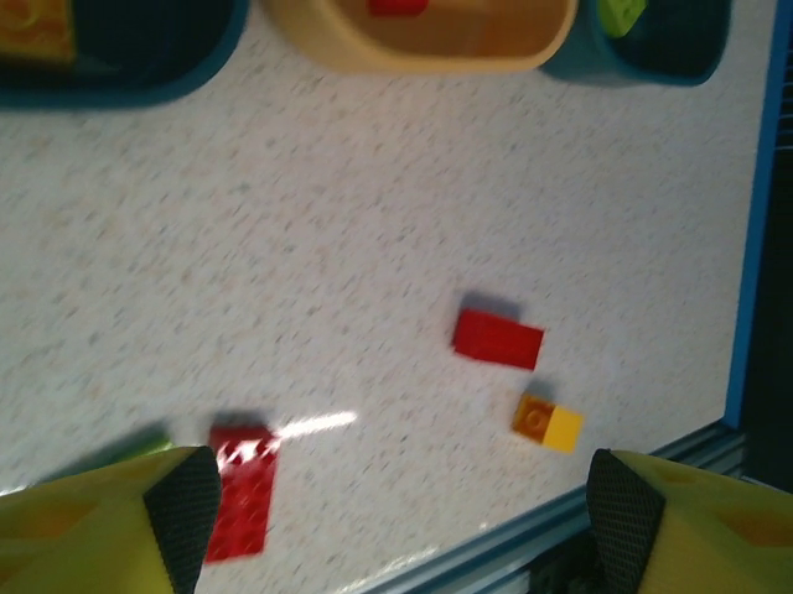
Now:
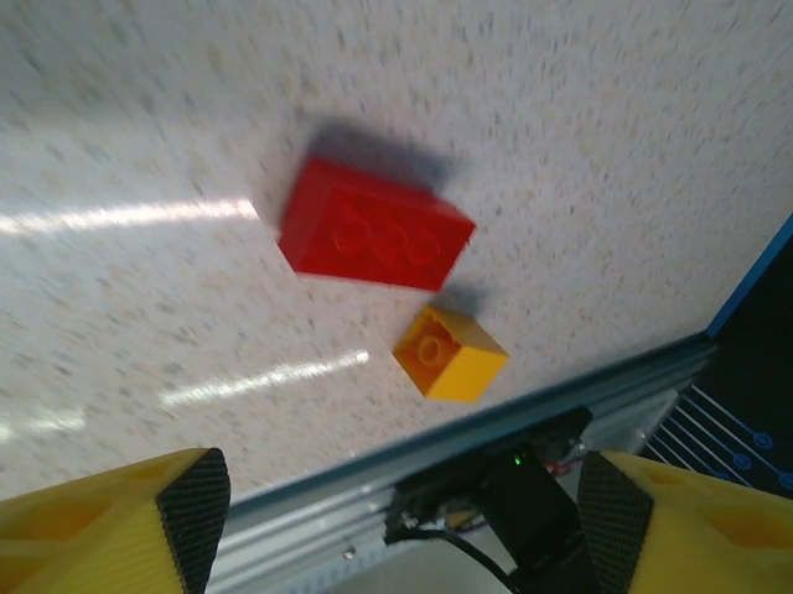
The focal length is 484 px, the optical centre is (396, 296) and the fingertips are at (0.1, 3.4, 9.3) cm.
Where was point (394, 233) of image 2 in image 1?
[508, 336]
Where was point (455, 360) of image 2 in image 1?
[552, 417]
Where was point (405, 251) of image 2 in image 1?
[510, 345]
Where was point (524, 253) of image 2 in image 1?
[569, 355]
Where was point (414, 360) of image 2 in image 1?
[526, 429]
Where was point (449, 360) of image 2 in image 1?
[548, 421]
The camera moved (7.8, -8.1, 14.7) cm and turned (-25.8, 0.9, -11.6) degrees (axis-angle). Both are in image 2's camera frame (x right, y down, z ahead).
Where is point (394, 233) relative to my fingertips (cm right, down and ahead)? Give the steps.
Match in image 1: (508, 336)
Lens distortion: small
Without the rotation = (508, 336) rotated by (25.8, -0.9, 11.6) degrees = (518, 135)
Disparity in x = 518 - 394 = 124 px
Pixels from centre = 518 - 396 = 122 px
Depth = (focal length * move right - pixels from centre * move ahead) / disparity = (484 * 7.8 - 122 * 14.7) / 124 = (3775.2 - 1793.4) / 124 = 1981.8 / 124 = 16.0 cm
Right of the camera = (x - centre x) * depth / focal length = (394 - 396) * 16.0 / 484 = -0.1 cm
Down from the camera = (y - centre y) * depth / focal length = (233 - 296) * 16.0 / 484 = -2.1 cm
From the fingertips = (right, down, depth) - fingertips = (-0.1, -2.1, 16.0) - (0.1, 3.4, 9.3) = (-0.2, -5.5, 6.7) cm
Between the fingers? no
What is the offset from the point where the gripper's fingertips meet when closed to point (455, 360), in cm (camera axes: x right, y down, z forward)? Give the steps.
Match in image 1: (552, 417)
Lens distortion: small
Without the rotation = (552, 417) rotated by (25.8, -0.9, 11.6) degrees = (535, 224)
Disparity in y = 224 - 360 = -136 px
Pixels from centre = 224 - 296 = -72 px
Depth = (focal length * move down - pixels from centre * move ahead) / disparity = (484 * (-8.1) - (-72) * 14.7) / (-136) = (-3920.4 - (-1058.4)) / (-136) = -2862 / (-136) = 21.0 cm
Right of the camera = (x - centre x) * depth / focal length = (455 - 396) * 21.0 / 484 = 2.6 cm
Down from the camera = (y - centre y) * depth / focal length = (360 - 296) * 21.0 / 484 = 2.8 cm
From the fingertips = (right, down, depth) - fingertips = (2.6, 2.8, 21.0) - (0.1, 3.4, 9.3) = (2.5, -0.6, 11.7) cm
Between the fingers? no
